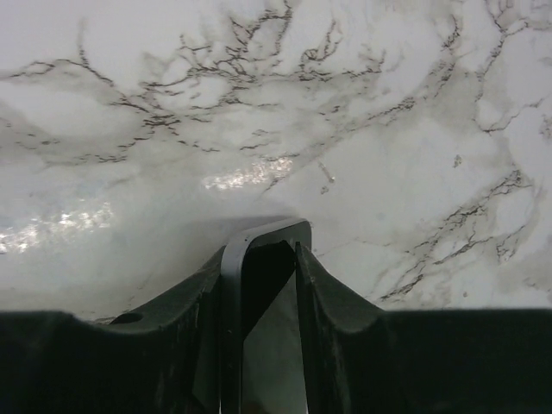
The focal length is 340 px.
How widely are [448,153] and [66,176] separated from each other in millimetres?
199

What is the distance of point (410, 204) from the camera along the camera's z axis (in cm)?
19.4

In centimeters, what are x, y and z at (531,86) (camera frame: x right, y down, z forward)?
(16.3, -7.9, 21.6)

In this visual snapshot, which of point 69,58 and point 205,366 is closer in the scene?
point 205,366

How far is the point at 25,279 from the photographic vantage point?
0.138 meters

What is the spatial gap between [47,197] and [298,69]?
12.6 centimetres

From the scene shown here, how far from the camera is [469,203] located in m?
0.208

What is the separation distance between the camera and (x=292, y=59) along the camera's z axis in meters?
0.165

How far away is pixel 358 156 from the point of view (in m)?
0.181

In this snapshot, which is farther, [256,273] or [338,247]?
[338,247]

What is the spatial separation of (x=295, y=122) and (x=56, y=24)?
107mm

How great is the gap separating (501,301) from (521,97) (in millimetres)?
134

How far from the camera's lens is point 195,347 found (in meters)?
0.091

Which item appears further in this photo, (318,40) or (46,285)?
(318,40)

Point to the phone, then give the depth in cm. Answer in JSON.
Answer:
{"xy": [274, 345], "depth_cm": 15.4}

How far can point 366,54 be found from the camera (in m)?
0.177

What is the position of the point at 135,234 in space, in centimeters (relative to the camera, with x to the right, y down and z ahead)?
(-6.3, 1.1, 15.0)

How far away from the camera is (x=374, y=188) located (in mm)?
186
